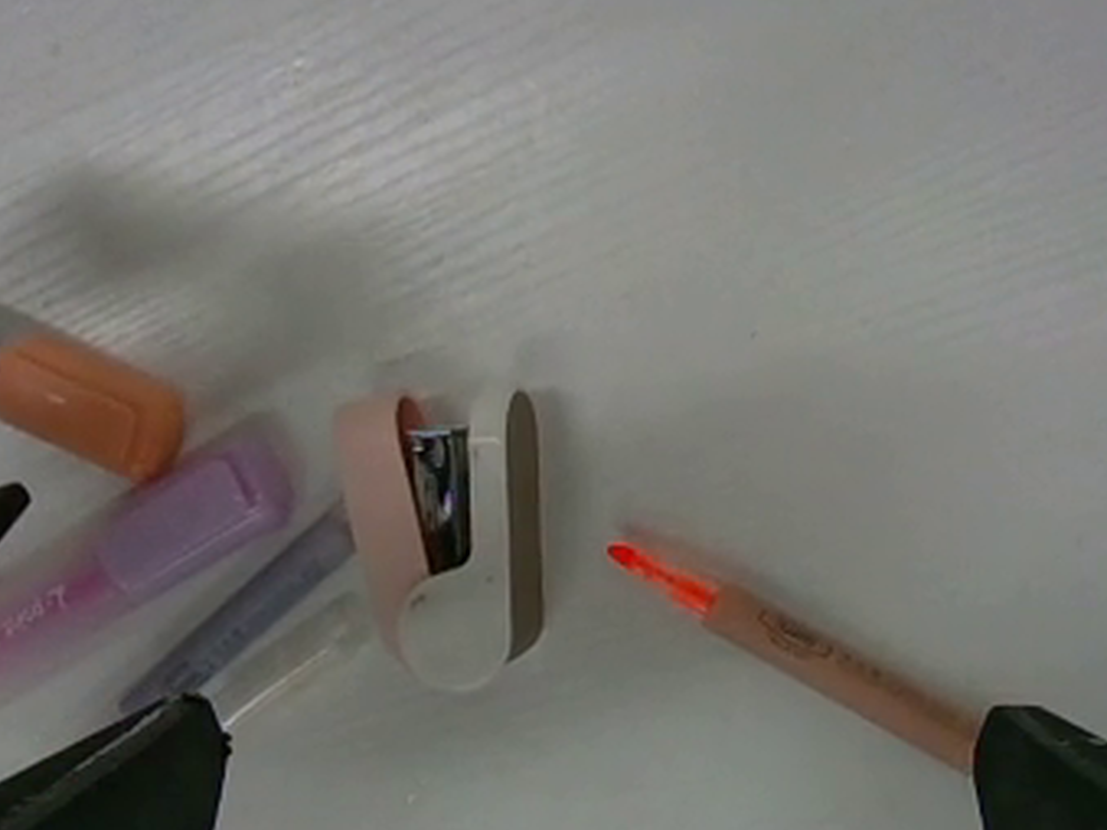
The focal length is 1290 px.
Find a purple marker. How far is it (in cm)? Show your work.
Position in the image: (168, 531)
Opposite edges: (88, 526), (138, 606)
Size in pixels = sqrt((138 - 88)^2 + (606 - 526)^2) = 94 px
Actual size ≈ 2.2 cm
Depth = focal length * actual size / size in pixels = 1290 * 2.2 / 94 = 30.2 cm
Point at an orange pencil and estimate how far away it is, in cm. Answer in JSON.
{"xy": [736, 612], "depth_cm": 27.9}
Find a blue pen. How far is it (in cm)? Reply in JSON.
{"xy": [262, 602], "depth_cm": 30.1}
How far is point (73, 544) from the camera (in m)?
0.31
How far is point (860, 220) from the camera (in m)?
0.27
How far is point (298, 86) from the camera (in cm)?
29.1
